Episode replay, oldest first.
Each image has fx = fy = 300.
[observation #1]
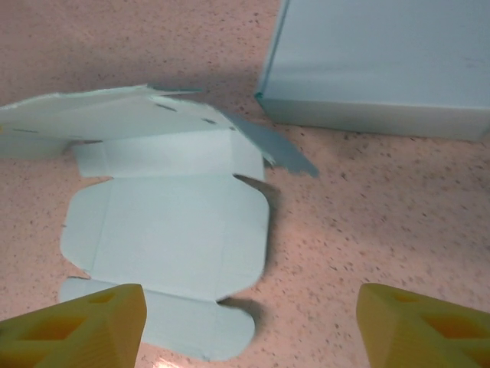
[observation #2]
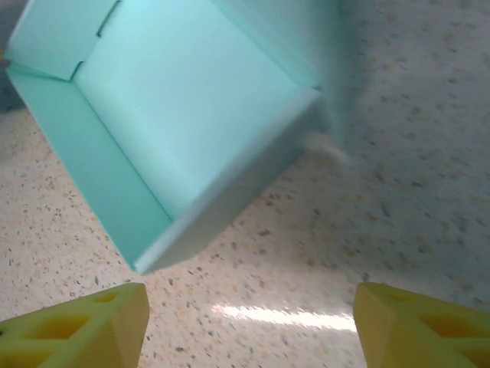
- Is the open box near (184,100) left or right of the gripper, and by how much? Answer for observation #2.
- The left-right offset of the open box near (184,100) with respect to the end effector is 3.5 centimetres to the left.
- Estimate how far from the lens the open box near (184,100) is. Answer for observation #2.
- The range from the camera to the open box near (184,100) is 16.3 centimetres.
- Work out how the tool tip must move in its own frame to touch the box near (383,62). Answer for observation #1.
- Along the gripper's own axes, the box near (383,62) is offset from the fingertips by 8.8 centimetres to the right, 5.9 centimetres up and 14.3 centimetres forward.
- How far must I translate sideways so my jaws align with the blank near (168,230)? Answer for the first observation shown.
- The lateral offset of the blank near (168,230) from the gripper fingertips is 7.2 centimetres to the left.
